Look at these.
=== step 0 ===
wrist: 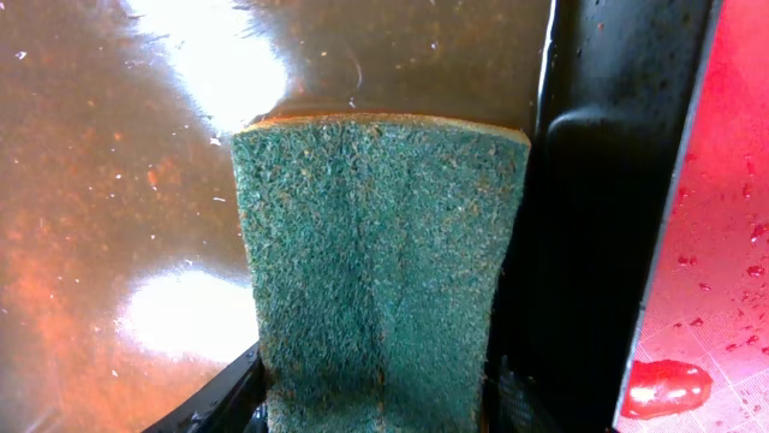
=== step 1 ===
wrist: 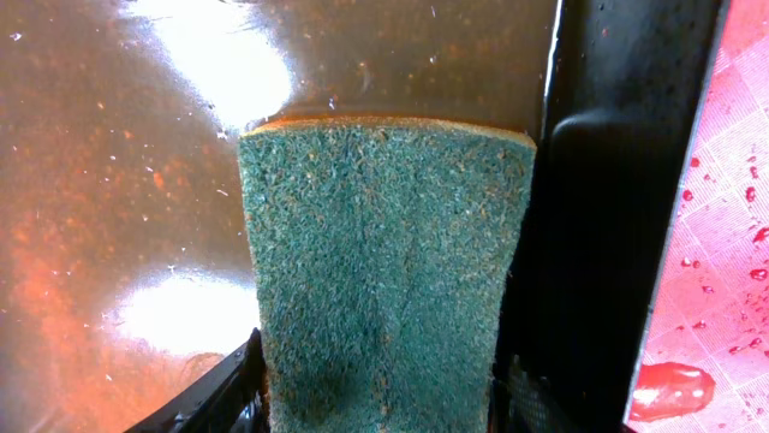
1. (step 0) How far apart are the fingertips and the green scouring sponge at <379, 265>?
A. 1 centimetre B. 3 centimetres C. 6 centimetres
B.
